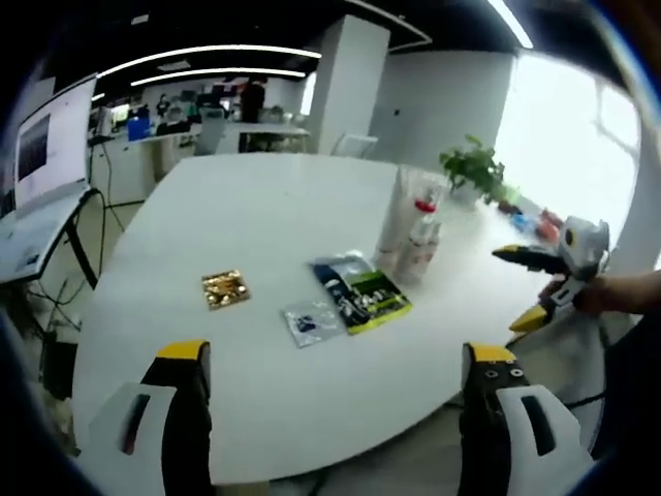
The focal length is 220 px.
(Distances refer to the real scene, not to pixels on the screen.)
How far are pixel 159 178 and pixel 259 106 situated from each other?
223.3cm

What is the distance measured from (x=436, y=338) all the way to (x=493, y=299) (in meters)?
0.214

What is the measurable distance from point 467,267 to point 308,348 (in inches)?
16.65

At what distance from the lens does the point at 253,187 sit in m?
0.620

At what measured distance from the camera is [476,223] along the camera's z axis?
757 millimetres

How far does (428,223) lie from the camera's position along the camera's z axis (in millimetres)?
319

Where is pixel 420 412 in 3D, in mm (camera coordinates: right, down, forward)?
(98, 190, 184)

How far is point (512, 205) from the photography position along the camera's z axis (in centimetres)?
107.0

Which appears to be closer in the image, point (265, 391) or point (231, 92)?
point (265, 391)

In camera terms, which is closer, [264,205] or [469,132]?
[264,205]

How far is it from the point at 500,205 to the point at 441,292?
4.086ft

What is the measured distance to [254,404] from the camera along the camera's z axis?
0.563 feet

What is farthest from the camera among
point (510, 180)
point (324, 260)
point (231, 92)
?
point (231, 92)

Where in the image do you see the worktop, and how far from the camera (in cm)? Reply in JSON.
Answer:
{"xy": [259, 206], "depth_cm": 52.6}

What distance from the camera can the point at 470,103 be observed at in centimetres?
193.2

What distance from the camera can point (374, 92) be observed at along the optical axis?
8.373ft

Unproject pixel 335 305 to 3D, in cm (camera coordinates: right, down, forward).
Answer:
(0.0, 8.4, 30.8)

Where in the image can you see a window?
[578,134]

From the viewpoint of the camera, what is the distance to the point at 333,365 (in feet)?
0.758
